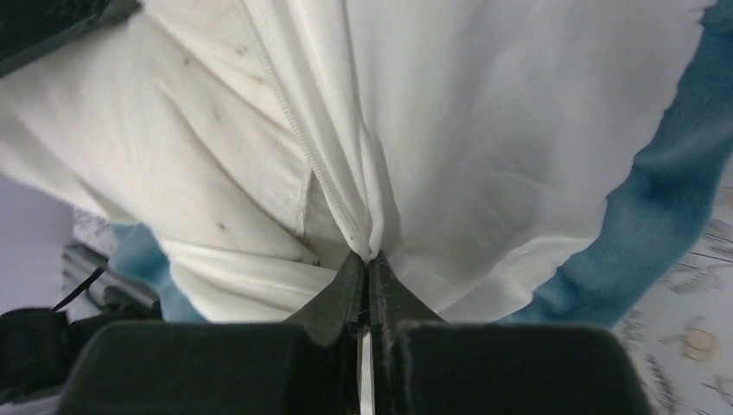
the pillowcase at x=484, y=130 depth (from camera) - 15 cm
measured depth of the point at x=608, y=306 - 17 cm
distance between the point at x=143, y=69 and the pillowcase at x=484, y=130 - 14 cm
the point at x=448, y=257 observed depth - 17 cm
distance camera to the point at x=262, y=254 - 16 cm
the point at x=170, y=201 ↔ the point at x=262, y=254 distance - 5 cm
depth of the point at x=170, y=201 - 16 cm
